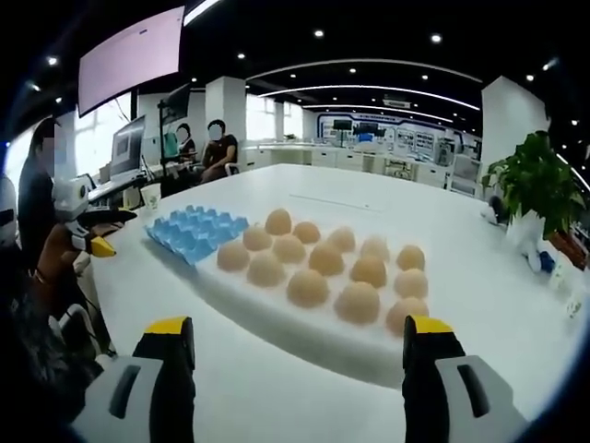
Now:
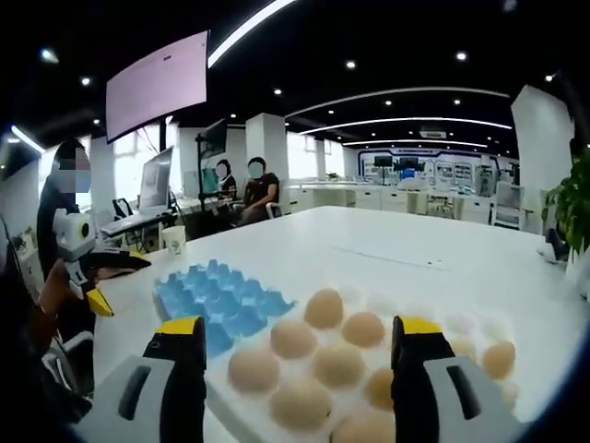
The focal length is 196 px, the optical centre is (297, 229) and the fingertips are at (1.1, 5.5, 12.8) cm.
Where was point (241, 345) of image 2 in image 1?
[223, 247]
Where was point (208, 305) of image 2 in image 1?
[194, 232]
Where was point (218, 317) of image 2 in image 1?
[204, 235]
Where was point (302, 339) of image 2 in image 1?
[264, 240]
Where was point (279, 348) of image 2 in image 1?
[249, 245]
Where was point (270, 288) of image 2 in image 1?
[238, 217]
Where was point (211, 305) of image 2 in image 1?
[196, 231]
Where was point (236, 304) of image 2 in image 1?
[214, 229]
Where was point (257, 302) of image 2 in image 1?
[230, 225]
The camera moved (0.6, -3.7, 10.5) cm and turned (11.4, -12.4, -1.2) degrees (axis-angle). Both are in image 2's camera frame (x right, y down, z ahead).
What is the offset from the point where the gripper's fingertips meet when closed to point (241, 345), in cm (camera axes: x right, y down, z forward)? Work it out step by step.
Match in image 1: (223, 247)
Lens distortion: too large to triangulate
Depth ≈ 16.2 cm
Right of the camera ≈ -5.5 cm
Down from the camera ≈ 11.5 cm
From the fingertips = (right, down, depth) - fingertips = (-5.5, 11.5, 16.2) - (1.1, 5.5, 12.8) = (-6.6, 6.0, 3.4) cm
If I closed now, would that point be between the fingertips? no
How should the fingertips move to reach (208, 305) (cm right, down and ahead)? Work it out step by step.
Match in image 1: (194, 232)
Lens distortion: too large to triangulate
Depth ≈ 22.4 cm
Right of the camera ≈ -11.7 cm
Down from the camera ≈ 10.1 cm
From the fingertips = (right, down, depth) - fingertips = (-11.7, 10.1, 22.4) - (1.1, 5.5, 12.8) = (-12.8, 4.6, 9.6) cm
If I closed now, would that point be between the fingertips? no
